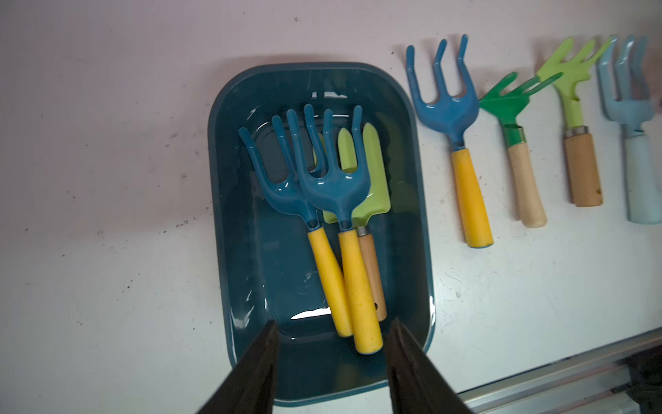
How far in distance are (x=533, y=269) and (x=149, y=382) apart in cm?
43.1

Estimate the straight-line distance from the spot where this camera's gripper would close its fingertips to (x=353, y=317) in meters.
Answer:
0.130

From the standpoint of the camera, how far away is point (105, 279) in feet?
0.719

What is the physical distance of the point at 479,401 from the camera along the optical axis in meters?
0.263

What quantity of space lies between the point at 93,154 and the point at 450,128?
1.192 ft

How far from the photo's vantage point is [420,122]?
26.4cm

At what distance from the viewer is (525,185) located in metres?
0.258

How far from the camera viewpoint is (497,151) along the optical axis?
10.84 inches

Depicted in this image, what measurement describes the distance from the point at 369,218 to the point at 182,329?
21.2cm

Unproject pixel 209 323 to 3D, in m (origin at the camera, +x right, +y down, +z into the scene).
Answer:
(-0.121, 0.111, 0.230)

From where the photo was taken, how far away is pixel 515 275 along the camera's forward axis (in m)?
0.274

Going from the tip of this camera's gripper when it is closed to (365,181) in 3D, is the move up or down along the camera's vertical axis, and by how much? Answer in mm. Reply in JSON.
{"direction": "up", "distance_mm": 71}

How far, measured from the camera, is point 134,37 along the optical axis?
0.749 feet

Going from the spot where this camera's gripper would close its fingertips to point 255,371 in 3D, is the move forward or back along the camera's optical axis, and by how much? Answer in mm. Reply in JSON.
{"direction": "back", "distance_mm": 28}

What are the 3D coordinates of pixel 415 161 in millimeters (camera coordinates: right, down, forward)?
(71, -33, 195)

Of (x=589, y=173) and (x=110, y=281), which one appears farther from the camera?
(x=589, y=173)

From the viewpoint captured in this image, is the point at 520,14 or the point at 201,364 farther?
the point at 520,14

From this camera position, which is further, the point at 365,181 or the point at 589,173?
the point at 589,173

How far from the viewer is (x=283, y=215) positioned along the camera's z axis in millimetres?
240

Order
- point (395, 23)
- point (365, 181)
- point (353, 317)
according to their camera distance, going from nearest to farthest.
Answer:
point (353, 317), point (365, 181), point (395, 23)

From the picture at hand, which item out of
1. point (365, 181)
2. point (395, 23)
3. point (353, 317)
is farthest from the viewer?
point (395, 23)

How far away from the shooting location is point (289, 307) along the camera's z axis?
0.238m

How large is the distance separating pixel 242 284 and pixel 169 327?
10.1cm

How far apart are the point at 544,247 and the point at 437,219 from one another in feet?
0.471

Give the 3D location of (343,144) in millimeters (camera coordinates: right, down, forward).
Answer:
(13, -58, 243)

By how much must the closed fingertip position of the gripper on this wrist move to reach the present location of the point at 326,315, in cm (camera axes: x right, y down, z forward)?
(-0.5, 5.9, 14.8)

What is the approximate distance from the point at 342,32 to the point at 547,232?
12.94 inches
